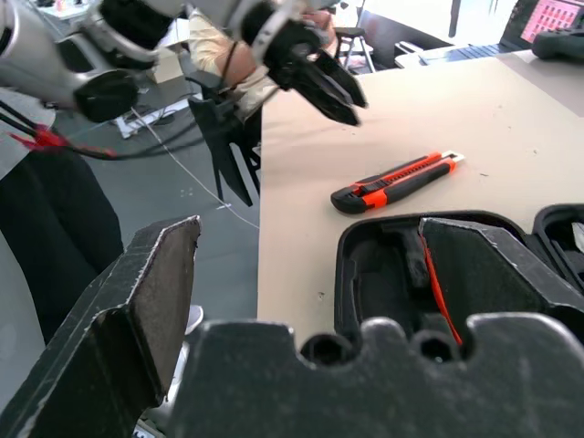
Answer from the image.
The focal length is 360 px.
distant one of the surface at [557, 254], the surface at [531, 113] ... the surface at [531, 113]
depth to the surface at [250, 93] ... 106.4 centimeters
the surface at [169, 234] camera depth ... 7.8 centimeters
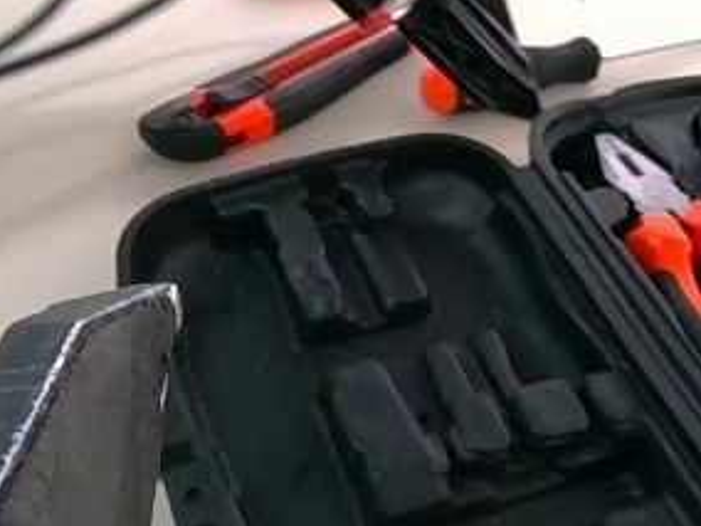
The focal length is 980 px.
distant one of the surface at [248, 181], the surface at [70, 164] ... the surface at [70, 164]
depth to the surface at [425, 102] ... 41.5 centimeters
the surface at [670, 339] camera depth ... 28.4 centimeters
